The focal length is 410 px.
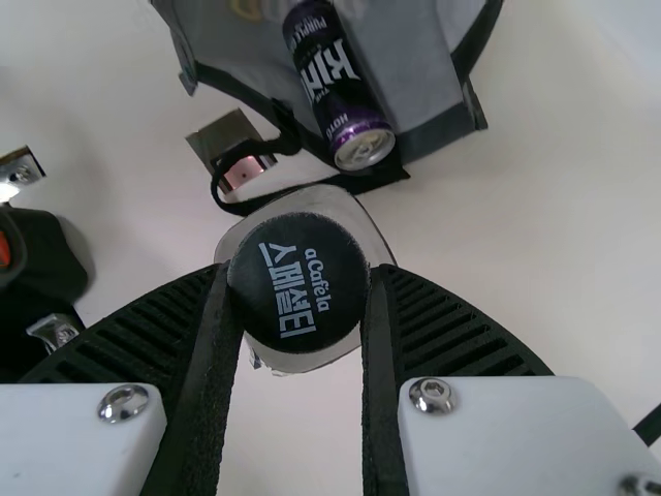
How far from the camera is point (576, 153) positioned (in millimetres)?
405

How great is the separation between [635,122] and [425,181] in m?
0.24

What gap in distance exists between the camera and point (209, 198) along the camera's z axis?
0.37 metres

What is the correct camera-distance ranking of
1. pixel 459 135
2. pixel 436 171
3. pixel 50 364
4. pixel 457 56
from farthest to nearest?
1. pixel 436 171
2. pixel 459 135
3. pixel 457 56
4. pixel 50 364

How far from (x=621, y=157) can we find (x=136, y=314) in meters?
0.47

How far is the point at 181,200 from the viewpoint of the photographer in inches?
14.57

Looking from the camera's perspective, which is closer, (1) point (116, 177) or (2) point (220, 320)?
(2) point (220, 320)

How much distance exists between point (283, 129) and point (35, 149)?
250 mm

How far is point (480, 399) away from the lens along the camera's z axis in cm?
6.3

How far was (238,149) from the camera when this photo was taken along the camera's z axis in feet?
1.23

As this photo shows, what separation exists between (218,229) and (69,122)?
0.585 feet

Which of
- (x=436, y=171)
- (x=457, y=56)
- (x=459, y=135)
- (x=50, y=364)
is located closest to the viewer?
(x=50, y=364)

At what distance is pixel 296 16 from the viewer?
35.9cm

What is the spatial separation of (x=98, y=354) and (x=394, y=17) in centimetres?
42.7

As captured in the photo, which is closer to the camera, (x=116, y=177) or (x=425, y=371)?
(x=425, y=371)

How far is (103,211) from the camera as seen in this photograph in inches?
14.35

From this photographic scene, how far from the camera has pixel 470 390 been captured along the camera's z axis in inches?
2.55

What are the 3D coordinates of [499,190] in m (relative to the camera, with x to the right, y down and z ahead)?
(0.163, -0.055, 0.392)

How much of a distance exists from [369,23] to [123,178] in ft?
0.94

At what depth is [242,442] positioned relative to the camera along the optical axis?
33.1 centimetres

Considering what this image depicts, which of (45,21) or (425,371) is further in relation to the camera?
(45,21)

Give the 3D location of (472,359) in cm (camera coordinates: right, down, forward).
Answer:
(2.8, 2.2, 8.0)

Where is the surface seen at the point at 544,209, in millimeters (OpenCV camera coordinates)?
(207, -37, 391)
